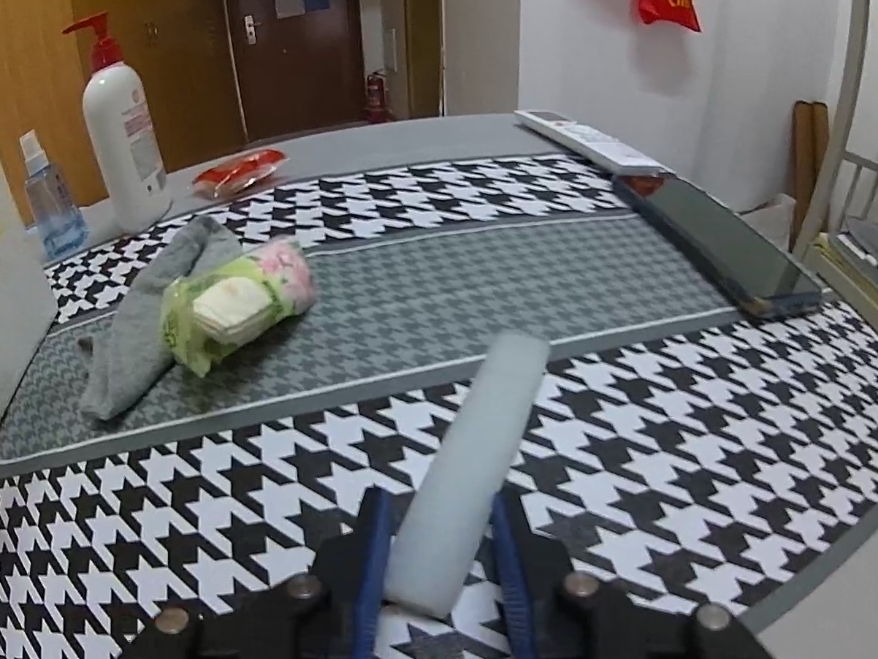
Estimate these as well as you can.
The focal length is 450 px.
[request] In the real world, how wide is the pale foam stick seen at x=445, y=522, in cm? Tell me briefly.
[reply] The physical width of the pale foam stick seen at x=445, y=522 comes out to 2.2 centimeters.
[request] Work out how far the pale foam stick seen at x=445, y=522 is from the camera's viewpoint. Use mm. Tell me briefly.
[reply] The pale foam stick seen at x=445, y=522 sits 121 millimeters from the camera.
